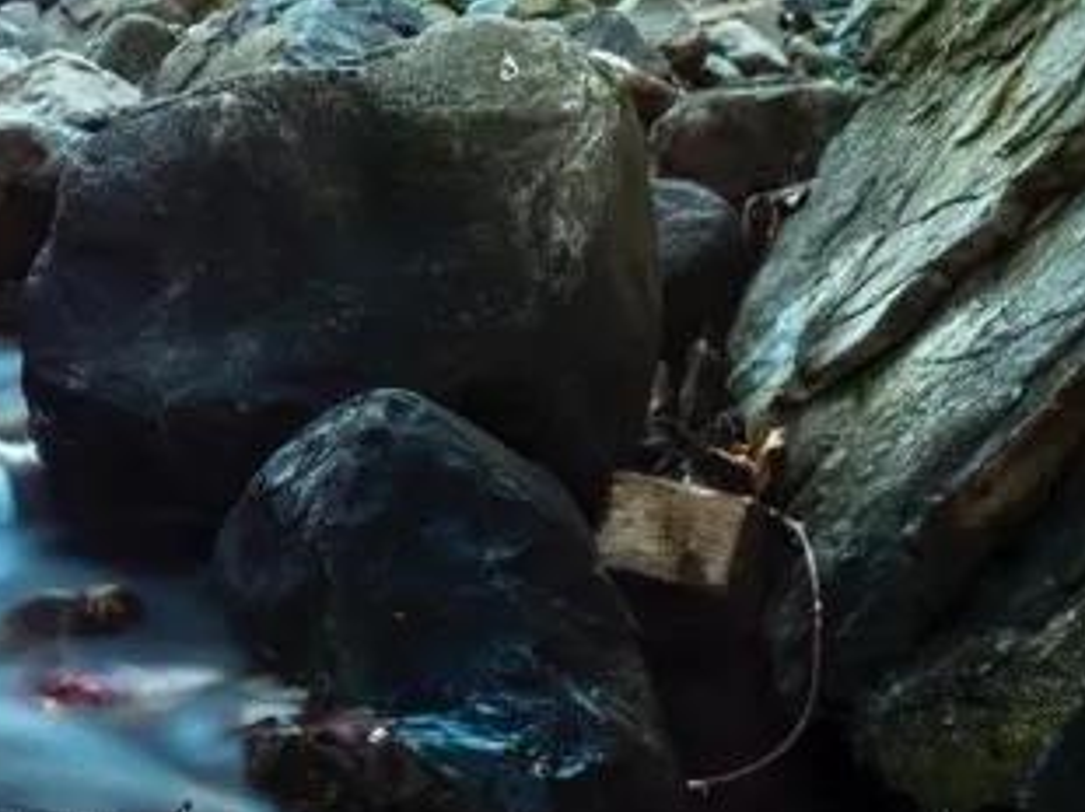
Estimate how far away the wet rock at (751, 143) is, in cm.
645.3
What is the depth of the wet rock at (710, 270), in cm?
581.6
